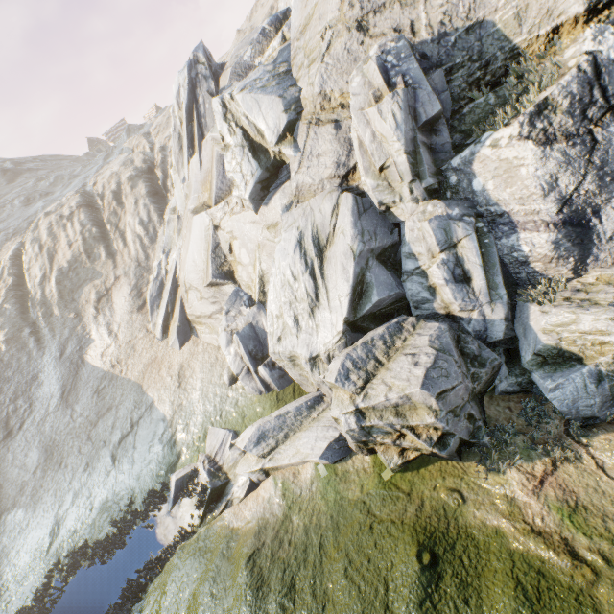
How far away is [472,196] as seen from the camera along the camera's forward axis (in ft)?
25.5

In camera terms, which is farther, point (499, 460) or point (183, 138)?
point (183, 138)

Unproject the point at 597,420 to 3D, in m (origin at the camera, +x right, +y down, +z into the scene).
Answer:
(5.49, 2.15, 5.81)

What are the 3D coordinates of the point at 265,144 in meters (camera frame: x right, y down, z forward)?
(-1.70, -6.64, 12.54)

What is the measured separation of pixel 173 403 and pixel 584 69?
61.3ft

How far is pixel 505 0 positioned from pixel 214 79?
47.9ft

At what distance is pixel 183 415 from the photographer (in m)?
15.0

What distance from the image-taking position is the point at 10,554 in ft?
49.0

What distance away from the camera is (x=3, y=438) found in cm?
2017

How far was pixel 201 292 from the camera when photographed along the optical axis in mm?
17344

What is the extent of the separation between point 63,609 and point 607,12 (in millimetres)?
23561

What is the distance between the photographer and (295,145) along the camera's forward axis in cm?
1148

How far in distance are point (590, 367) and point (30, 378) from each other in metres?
31.1

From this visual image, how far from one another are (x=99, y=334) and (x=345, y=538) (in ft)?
77.0

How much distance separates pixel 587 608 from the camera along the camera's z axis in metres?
4.33

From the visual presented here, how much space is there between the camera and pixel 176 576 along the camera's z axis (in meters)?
8.80

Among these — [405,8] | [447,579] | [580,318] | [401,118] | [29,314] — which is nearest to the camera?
[447,579]

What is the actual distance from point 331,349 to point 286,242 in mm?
4603

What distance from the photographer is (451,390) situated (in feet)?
19.8

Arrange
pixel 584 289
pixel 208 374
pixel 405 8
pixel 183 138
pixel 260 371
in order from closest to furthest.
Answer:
pixel 584 289 → pixel 405 8 → pixel 260 371 → pixel 208 374 → pixel 183 138

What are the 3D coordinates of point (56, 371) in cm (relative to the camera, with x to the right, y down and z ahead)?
(-1821, 470, 2228)

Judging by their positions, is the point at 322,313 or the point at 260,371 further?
the point at 260,371

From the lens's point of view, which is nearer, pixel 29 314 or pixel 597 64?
pixel 597 64
